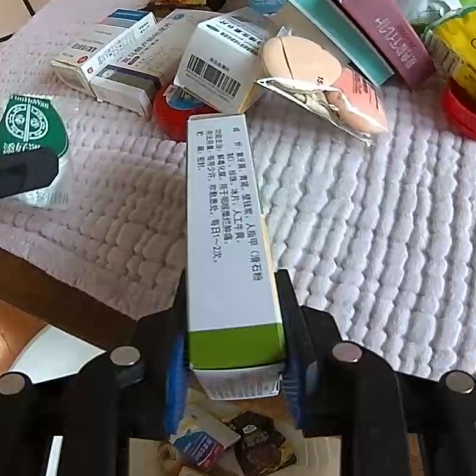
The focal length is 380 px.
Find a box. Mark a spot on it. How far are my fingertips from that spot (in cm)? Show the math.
Where the fingertips would meet: pixel (238, 300), depth ≈ 12.9 cm
Box: pixel (231, 292), depth ≈ 9.4 cm
Forward = object depth − fingertip depth = 9.4 − 12.9 = -3.5 cm
Right of the fingertips ≈ -0.2 cm
Down from the fingertips ≈ -1.2 cm
Straight-line distance = √(forward² + right² + down²) = √((-3.5)² + (-0.2)² + (-1.2)²) = 3.7 cm
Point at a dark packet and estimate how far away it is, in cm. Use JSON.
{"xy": [265, 451], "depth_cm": 37.8}
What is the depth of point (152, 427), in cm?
6.5
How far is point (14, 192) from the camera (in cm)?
13.8
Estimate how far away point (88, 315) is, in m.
0.162
